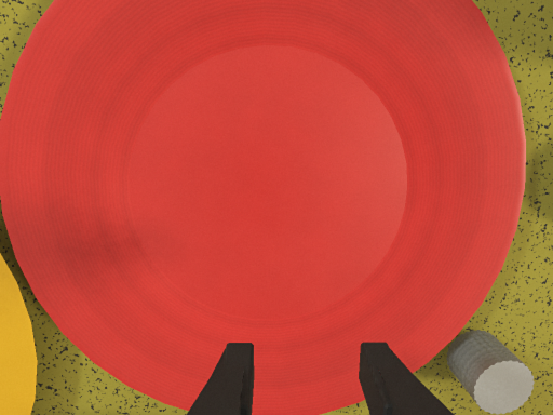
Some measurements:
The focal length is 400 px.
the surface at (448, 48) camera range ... 17.5 centimetres
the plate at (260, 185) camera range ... 19.6 centimetres
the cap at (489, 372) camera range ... 20.1 centimetres
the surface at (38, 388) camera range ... 21.8 centimetres
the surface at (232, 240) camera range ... 20.1 centimetres
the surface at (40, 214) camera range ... 18.0 centimetres
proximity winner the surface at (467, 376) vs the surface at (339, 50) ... the surface at (339, 50)
